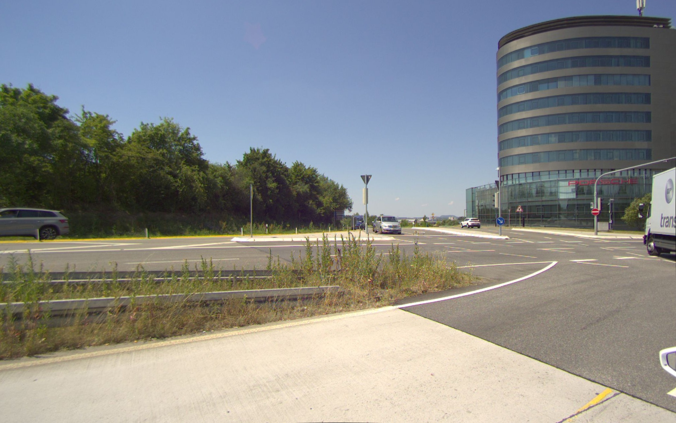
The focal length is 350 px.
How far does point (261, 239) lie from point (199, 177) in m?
18.9

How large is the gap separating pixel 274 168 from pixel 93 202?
23758 mm

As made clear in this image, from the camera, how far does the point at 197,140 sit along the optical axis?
3413 cm

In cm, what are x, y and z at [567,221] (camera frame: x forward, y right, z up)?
(6012, 3927, -116)

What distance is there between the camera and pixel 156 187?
30.7m

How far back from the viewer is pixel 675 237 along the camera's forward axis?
48.1ft

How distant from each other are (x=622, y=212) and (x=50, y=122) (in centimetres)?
6926

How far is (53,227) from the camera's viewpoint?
18.5m

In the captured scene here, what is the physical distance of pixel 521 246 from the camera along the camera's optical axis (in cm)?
1700

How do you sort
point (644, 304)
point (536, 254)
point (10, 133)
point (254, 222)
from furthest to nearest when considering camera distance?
point (254, 222), point (10, 133), point (536, 254), point (644, 304)

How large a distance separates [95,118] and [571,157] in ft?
251

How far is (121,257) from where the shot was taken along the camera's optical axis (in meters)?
10.1

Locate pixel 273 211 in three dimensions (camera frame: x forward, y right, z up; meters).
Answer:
(49.15, -9.53, 0.35)

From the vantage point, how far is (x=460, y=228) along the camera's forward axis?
103 ft

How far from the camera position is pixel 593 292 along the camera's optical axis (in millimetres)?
6973

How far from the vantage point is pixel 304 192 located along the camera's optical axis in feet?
178

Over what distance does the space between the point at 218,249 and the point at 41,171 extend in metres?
19.2

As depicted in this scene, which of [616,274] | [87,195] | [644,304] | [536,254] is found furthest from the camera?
[87,195]

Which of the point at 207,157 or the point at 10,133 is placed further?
the point at 207,157

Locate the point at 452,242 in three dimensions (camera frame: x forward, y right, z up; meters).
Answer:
(18.25, 5.92, -1.45)

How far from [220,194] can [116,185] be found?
12.2m

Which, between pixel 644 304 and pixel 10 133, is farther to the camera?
pixel 10 133

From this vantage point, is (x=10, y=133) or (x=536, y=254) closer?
(x=536, y=254)
